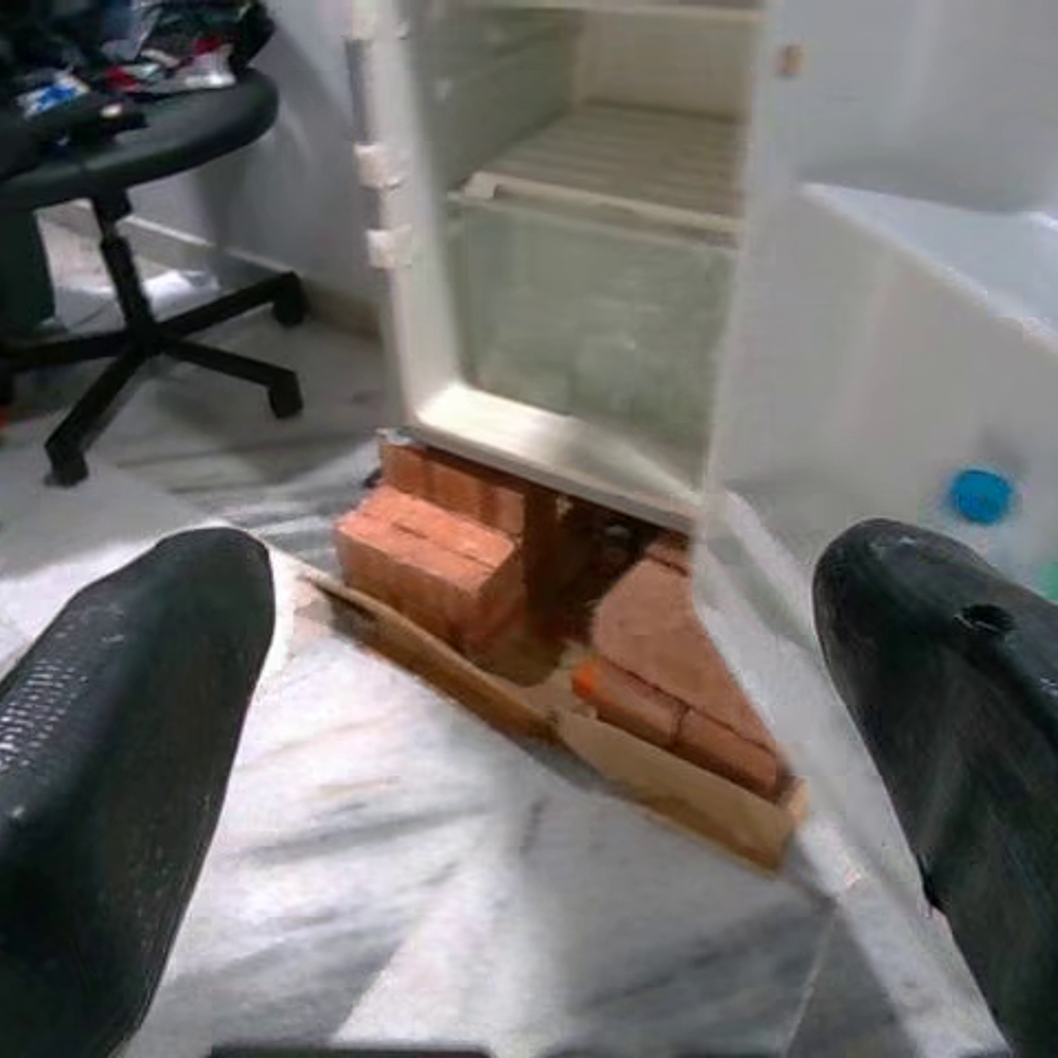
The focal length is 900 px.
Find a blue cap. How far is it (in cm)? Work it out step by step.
Location: (981, 494)
Edge pixels: (950, 486), (1011, 506)
Size in pixels = √((1011 − 950)² + (506 − 486)²) = 64 px
True size ≈ 3.0 cm
Depth = focal length × true size ÷ size in pixels = 900 × 3.0 ÷ 64 = 42.2 cm
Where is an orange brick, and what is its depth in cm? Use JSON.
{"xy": [629, 704], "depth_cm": 85.3}
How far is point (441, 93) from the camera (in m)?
0.827
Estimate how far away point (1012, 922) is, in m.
0.068
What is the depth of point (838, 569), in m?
0.095
